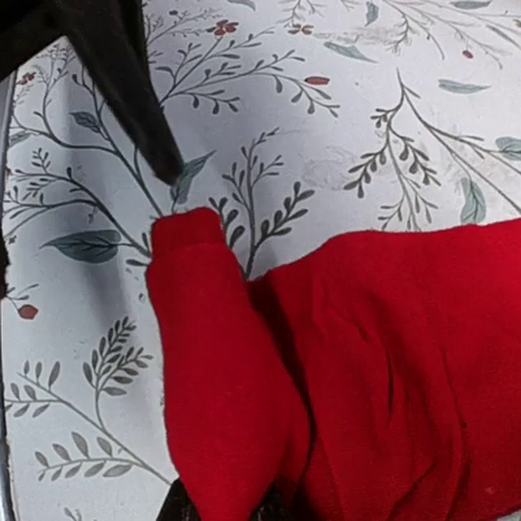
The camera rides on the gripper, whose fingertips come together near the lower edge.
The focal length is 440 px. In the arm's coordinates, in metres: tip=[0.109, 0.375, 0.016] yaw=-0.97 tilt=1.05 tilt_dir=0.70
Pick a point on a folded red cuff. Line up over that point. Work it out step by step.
Folded red cuff: at (224, 376)
Spot straight below the gripper: (225, 495)
Gap right in the image ≈ 0.004 m
Gap up in the image ≈ 0.020 m
Image right, in the arm's axes = (cos(yaw), sin(yaw)) = (cos(-0.97), sin(-0.97)) = (0.565, -0.825)
Image up, in the arm's axes = (-sin(yaw), cos(yaw)) = (0.825, 0.565)
Move = gap right · image right + gap up · image up = 0.004 · (0.565, -0.825) + 0.020 · (0.825, 0.565) = (0.019, 0.008) m
Target = tip + move = (0.109, 0.375) + (0.019, 0.008) = (0.128, 0.383) m
Distance to move = √(0.019² + 0.008²) = 0.021 m
Lined up before moving (within 0.02 m)? 0.021 ≥ 0.02, so no
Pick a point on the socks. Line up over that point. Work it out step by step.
Socks: at (451, 351)
Spot straight below the gripper: (225, 495)
Gap right in the image ≈ 0.059 m
Gap up in the image ≈ 0.030 m
Image right, in the arm's axes = (cos(yaw), sin(yaw)) = (cos(-0.97), sin(-0.97)) = (0.565, -0.825)
Image up, in the arm's axes = (-sin(yaw), cos(yaw)) = (0.825, 0.565)
Move = gap right · image right + gap up · image up = 0.059 · (0.565, -0.825) + 0.030 · (0.825, 0.565) = (0.058, -0.032) m
Target = tip + move = (0.109, 0.375) + (0.058, -0.032) = (0.167, 0.343) m
Distance to move = √(0.058² + (-0.032)²) = 0.066 m
Lined up before moving (within 0.02 m)? 0.066 ≥ 0.02, so no
